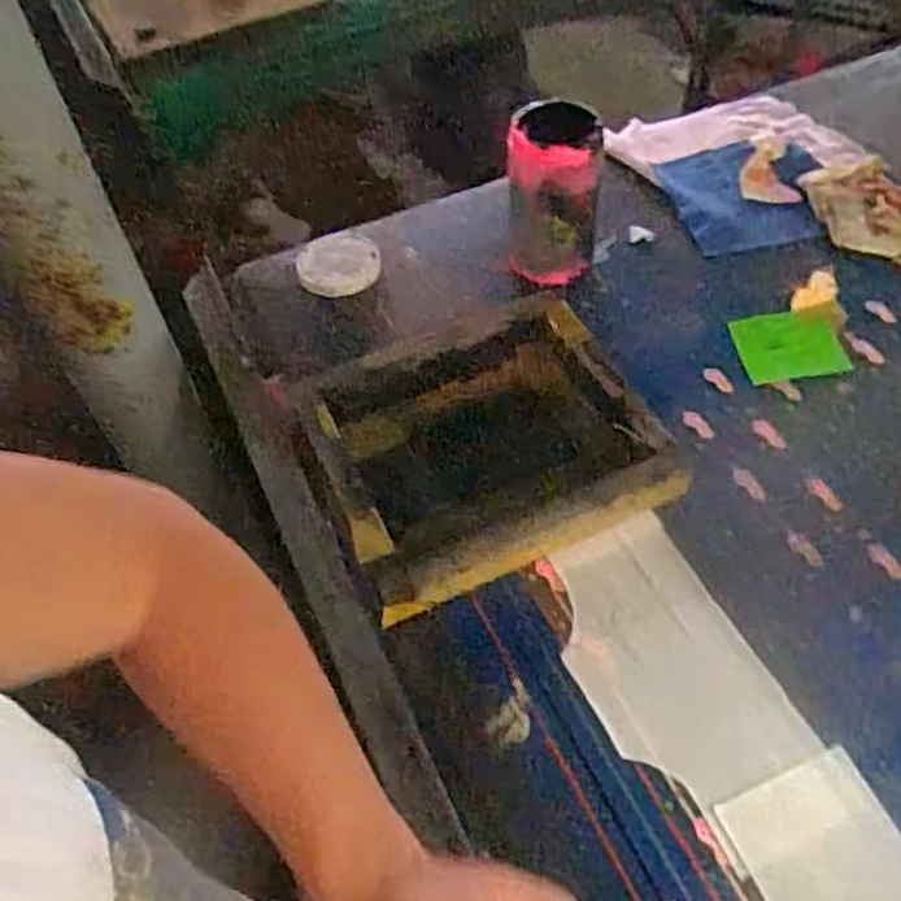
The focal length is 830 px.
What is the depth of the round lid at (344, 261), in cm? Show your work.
Edges: (294, 264), (382, 264)
True size ≈ 10.0 cm
Apparent size = 382 − 294 = 88 px
Distance = focal length × true size ÷ apparent size = 830 × 10.0 ÷ 88 = 94.3 cm
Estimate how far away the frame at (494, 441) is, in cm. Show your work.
Edges: (338, 533), (640, 397)
True size ≈ 30.4 cm
Apparent size = √((640 − 338)² + (533 − 397)²) = 331 px
Distance = focal length × true size ÷ apparent size = 830 × 30.4 ÷ 331 = 76.2 cm
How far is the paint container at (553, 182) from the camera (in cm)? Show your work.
Edges: (553, 99), (553, 287)
True size ≈ 19.6 cm
Apparent size = 287 − 99 = 188 px
Distance = focal length × true size ÷ apparent size = 830 × 19.6 ÷ 188 = 86.5 cm
